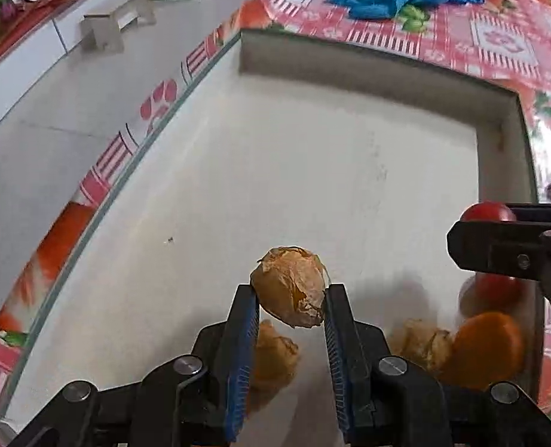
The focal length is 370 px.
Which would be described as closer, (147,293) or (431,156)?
(147,293)

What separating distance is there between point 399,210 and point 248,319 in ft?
0.41

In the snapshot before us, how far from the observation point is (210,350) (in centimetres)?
8.8

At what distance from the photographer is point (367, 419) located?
67 mm

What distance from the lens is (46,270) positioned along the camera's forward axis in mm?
157

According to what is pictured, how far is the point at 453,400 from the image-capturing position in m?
0.07

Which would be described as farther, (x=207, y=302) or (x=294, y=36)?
(x=294, y=36)

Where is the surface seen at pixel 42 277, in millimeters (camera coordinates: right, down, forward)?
(-116, 28, 156)

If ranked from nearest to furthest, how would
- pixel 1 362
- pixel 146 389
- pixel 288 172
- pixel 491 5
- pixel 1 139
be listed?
pixel 146 389 → pixel 1 362 → pixel 288 172 → pixel 491 5 → pixel 1 139

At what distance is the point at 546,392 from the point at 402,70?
0.725ft

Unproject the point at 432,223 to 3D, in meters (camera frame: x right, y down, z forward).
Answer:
(0.087, 0.001, 0.191)

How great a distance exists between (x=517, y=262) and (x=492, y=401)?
54 millimetres

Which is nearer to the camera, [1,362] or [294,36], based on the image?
[1,362]

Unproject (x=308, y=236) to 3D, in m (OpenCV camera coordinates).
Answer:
(0.017, 0.007, 0.191)

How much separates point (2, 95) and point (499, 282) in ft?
5.00

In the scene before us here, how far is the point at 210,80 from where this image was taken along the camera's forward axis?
230 mm

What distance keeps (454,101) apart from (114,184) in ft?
0.74

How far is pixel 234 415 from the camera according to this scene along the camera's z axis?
0.235 feet

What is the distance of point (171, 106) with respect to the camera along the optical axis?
0.20 m

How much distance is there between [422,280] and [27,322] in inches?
7.82

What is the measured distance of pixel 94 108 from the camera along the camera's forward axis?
3.763 ft

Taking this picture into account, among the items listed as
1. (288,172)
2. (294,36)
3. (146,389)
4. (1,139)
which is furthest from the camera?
(1,139)

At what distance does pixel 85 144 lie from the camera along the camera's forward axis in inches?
41.66
